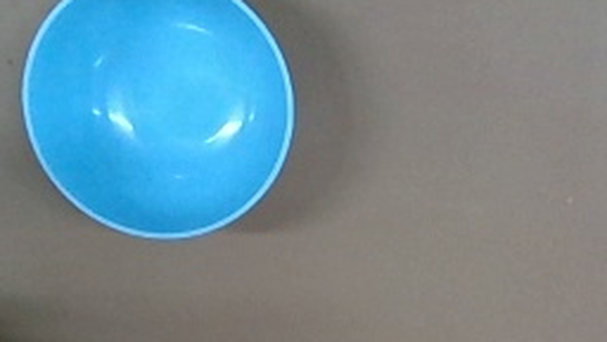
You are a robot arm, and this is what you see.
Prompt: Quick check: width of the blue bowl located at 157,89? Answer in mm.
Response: Approximately 135 mm.

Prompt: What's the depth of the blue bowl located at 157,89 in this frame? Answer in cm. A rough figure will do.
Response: Approximately 50 cm.

